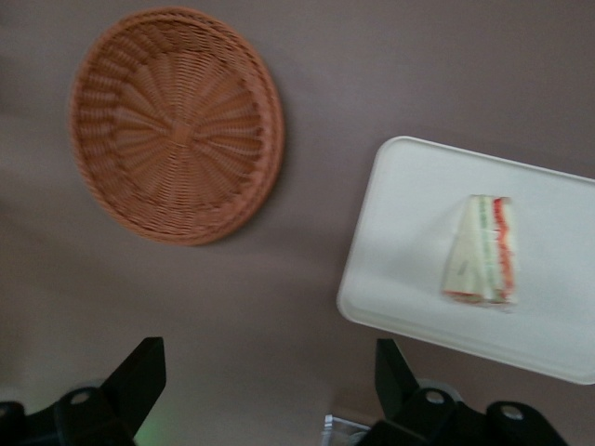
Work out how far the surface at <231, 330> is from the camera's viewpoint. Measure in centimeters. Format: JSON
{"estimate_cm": 55.6}

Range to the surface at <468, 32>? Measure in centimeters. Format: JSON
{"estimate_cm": 43.5}

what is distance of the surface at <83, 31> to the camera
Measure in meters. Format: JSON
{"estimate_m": 0.502}

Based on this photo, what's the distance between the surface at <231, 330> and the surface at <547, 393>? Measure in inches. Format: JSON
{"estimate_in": 18.1}

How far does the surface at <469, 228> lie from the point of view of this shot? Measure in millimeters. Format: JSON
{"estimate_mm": 476}

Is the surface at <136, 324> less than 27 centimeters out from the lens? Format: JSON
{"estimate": false}

